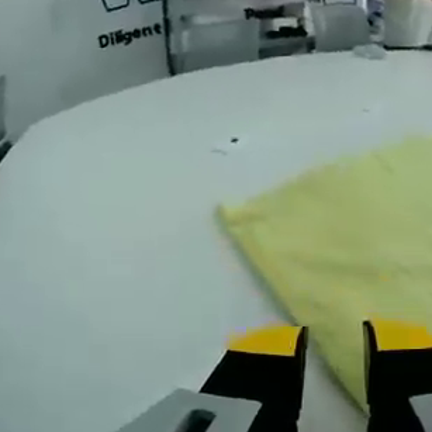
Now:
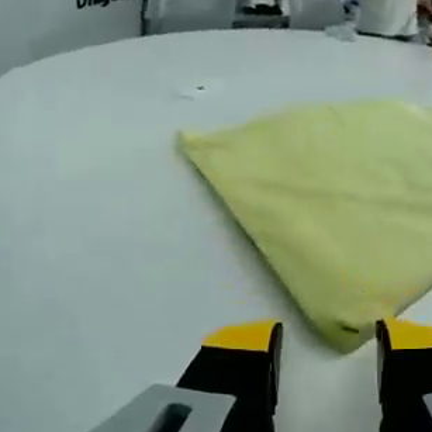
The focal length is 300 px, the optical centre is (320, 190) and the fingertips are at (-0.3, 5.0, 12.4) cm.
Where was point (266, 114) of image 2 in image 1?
[305, 168]
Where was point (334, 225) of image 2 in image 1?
[384, 301]
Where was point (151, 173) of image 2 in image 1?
[194, 254]
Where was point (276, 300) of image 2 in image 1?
[329, 389]
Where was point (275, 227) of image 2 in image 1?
[324, 311]
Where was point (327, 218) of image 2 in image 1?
[377, 294]
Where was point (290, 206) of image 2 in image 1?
[339, 283]
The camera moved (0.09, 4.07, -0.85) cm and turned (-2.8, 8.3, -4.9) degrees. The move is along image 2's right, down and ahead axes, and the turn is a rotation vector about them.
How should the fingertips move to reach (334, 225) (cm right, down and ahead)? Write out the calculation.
Same point in image 1: (384, 301)
Lens distortion: too large to triangulate
Depth ≈ 18.1 cm
Right of the camera = (x - centre x) * depth / focal length = (334 - 320) * 18.1 / 300 = 0.8 cm
Down from the camera = (y - centre y) * depth / focal length = (225 - 190) * 18.1 / 300 = 2.1 cm
From the fingertips = (right, down, depth) - fingertips = (0.8, 2.1, 18.1) - (-0.3, 5.0, 12.4) = (1.1, -2.9, 5.7) cm
Between the fingers? no
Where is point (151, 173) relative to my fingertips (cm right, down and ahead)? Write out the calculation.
Same point in image 1: (194, 254)
Lens distortion: too large to triangulate
Depth ≈ 19.9 cm
Right of the camera ≈ -12.7 cm
Down from the camera ≈ -1.3 cm
From the fingertips = (right, down, depth) - fingertips = (-12.7, -1.3, 19.9) - (-0.3, 5.0, 12.4) = (-12.4, -6.3, 7.5) cm
Between the fingers? no
